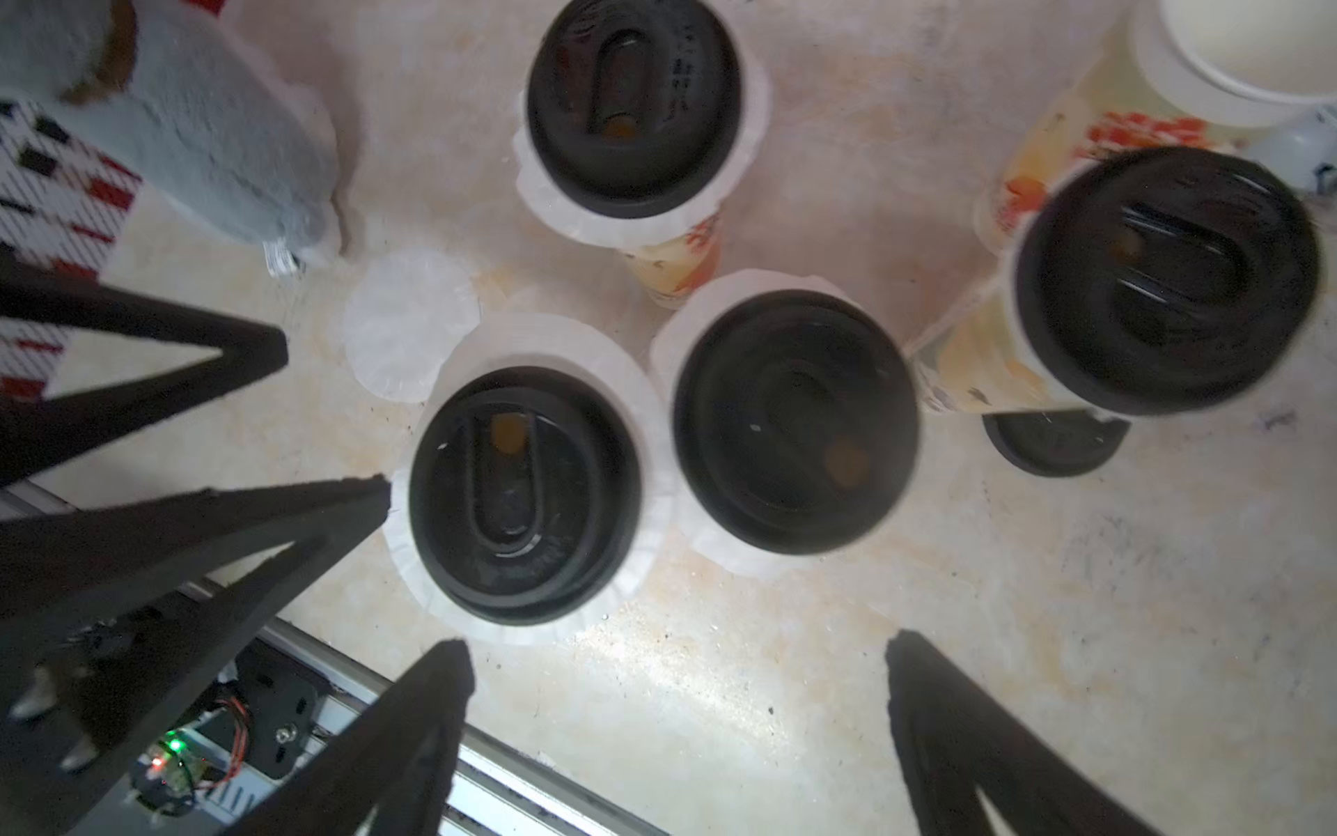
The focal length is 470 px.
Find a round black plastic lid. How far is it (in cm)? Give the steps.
Location: (526, 468)
Edge pixels: (415, 457), (631, 534)
Apparent size = sqrt((631 - 415)^2 + (534 - 457)^2) = 229 px
Actual size ≈ 8.3 cm
Depth = focal length * actual size / apparent size = 470 * 8.3 / 229 = 17.0 cm
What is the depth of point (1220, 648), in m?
0.302
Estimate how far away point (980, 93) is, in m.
0.353
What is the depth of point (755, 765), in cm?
32.3
